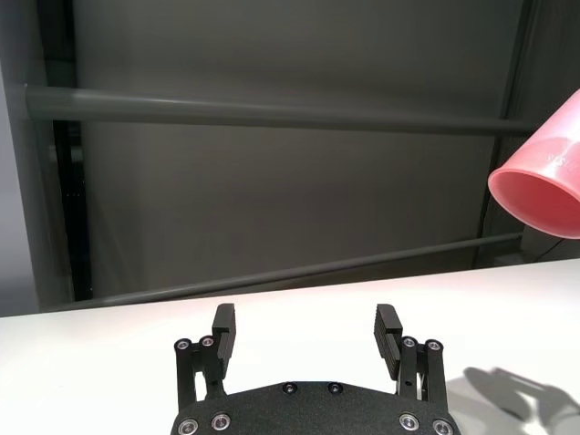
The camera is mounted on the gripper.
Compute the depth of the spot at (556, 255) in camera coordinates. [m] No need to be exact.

It's about 1.06 metres away.

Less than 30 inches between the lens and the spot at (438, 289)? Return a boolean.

True

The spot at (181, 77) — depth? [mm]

771 millimetres, roughly.

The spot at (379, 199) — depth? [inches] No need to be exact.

44 inches from the camera.

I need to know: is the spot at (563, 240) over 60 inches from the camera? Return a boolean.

False

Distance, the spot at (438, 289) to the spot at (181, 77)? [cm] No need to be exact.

66 centimetres

